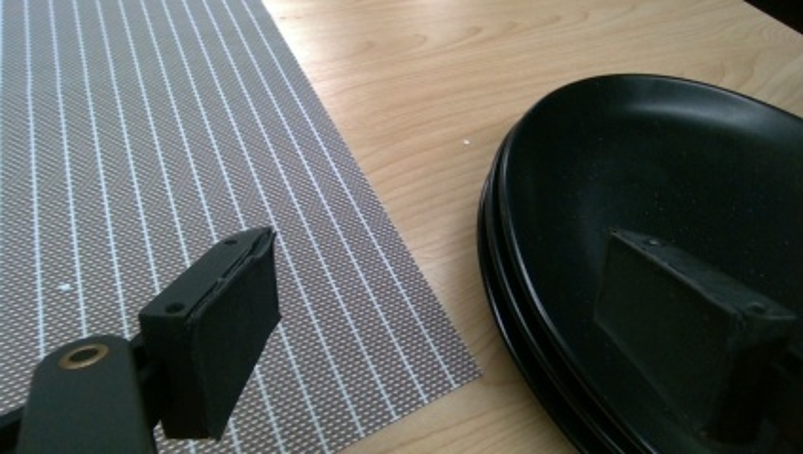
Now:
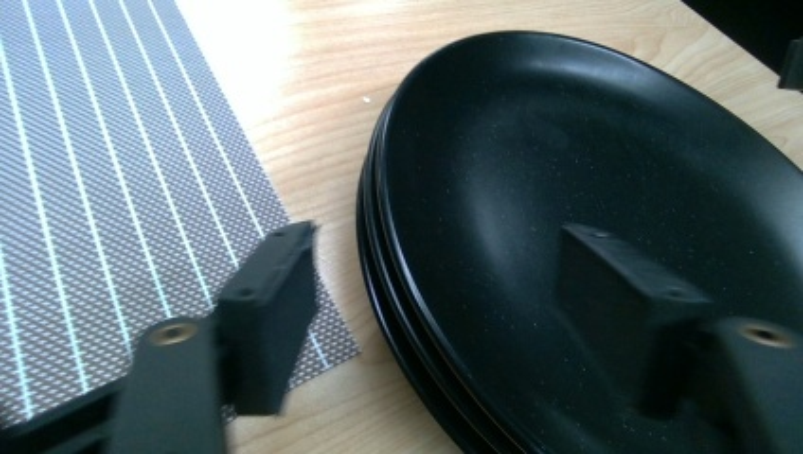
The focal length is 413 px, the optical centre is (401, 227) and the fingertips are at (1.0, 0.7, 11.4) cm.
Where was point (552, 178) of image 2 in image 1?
[654, 213]
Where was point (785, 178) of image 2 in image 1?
out of view
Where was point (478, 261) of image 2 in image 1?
[592, 294]
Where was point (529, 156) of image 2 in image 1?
[630, 192]
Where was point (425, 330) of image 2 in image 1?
[552, 345]
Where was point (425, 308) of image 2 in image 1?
[552, 325]
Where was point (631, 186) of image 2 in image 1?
[736, 217]
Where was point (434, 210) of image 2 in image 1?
[548, 247]
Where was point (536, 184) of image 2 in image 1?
[640, 219]
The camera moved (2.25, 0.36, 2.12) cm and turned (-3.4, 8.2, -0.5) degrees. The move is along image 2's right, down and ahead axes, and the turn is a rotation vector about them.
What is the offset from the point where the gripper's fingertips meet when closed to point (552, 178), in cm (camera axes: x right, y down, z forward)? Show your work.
In image 1: (654, 213)
Lens distortion: small, but the shift is too small to rely on once the turn is undone
Depth by eye ≈ 18.7 cm
Right of the camera = (x − centre x) × depth / focal length = (552 − 401) × 18.7 / 413 = 6.8 cm
Down from the camera = (y − centre y) × depth / focal length = (178 − 227) × 18.7 / 413 = -2.2 cm
From the fingertips = (right, down, depth) − fingertips = (6.8, -2.2, 18.7) − (1.0, 0.7, 11.4) = (5.8, -2.9, 7.3) cm
Would the fingertips close on that exact spot? no
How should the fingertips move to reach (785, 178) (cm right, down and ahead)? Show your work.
In image 1: out of view, so can't triangulate
Depth by eye ≈ 19.6 cm
Right of the camera ≈ 18.4 cm
Down from the camera ≈ -2.3 cm
From the fingertips = (right, down, depth) − fingertips = (18.4, -2.3, 19.6) − (1.0, 0.7, 11.4) = (17.4, -3.0, 8.2) cm
Would the fingertips close on that exact spot? no
